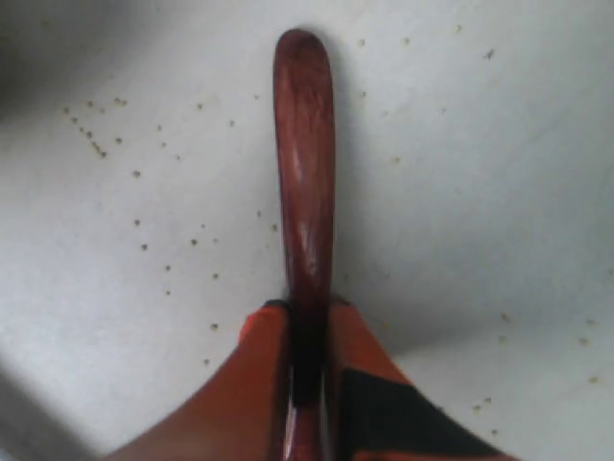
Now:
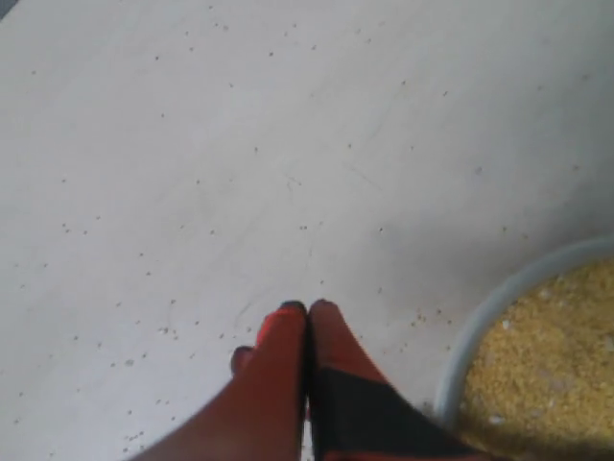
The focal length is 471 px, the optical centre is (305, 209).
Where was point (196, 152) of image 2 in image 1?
out of view
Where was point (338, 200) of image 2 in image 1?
out of view
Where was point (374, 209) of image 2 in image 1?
out of view
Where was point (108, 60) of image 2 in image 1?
out of view
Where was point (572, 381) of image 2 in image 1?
out of view
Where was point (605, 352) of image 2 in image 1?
out of view
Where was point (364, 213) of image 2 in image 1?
out of view
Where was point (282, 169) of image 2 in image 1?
out of view
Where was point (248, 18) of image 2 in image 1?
out of view
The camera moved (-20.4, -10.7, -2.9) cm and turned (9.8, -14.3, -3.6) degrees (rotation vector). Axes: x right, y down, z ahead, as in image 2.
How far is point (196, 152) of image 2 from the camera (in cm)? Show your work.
Same point in image 1: out of view, so can't triangulate
Estimated depth ≈ 23.7 cm
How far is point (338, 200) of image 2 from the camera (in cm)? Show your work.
Same point in image 1: out of view, so can't triangulate
Estimated depth ≈ 21.6 cm
